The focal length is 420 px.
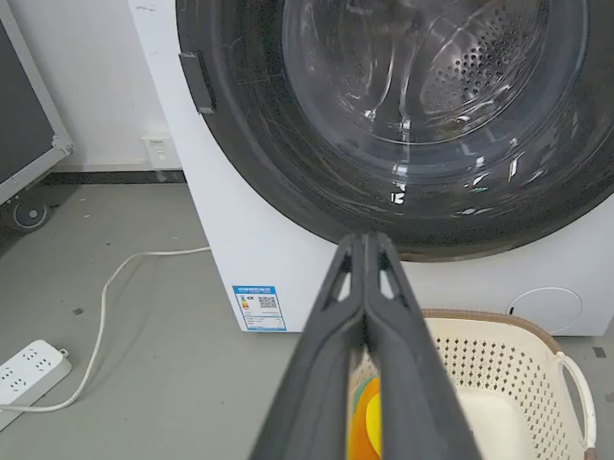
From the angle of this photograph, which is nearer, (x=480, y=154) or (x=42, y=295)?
(x=480, y=154)

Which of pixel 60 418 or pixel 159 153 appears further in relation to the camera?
pixel 159 153

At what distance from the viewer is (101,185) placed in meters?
1.359

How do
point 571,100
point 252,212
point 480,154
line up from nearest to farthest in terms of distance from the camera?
1. point 571,100
2. point 480,154
3. point 252,212

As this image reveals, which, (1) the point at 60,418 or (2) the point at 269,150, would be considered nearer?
(2) the point at 269,150

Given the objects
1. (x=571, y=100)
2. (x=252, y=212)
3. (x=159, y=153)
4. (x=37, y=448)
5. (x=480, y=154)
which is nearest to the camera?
(x=571, y=100)

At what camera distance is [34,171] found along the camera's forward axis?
112.3cm

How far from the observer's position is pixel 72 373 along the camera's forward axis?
78.3 cm

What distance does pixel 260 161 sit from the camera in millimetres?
482

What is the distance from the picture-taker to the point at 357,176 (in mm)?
497

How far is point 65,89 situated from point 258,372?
3.061 ft

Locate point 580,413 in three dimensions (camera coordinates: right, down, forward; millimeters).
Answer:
(391, 268, 538)

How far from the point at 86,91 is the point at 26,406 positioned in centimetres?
77.7

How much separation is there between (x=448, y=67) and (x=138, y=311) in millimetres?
744

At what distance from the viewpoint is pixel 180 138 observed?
0.519 m

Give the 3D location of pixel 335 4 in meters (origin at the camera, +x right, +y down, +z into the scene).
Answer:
(0.028, -0.233, 0.418)

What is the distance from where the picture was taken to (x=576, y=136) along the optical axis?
382mm

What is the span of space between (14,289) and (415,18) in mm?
1032

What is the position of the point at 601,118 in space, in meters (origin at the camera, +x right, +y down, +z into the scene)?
(0.290, -0.111, 0.362)

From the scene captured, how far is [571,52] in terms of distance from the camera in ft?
1.253

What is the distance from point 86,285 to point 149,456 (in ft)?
1.554

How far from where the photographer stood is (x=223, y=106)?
452 mm

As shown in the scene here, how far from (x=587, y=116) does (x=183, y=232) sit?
92.9 cm
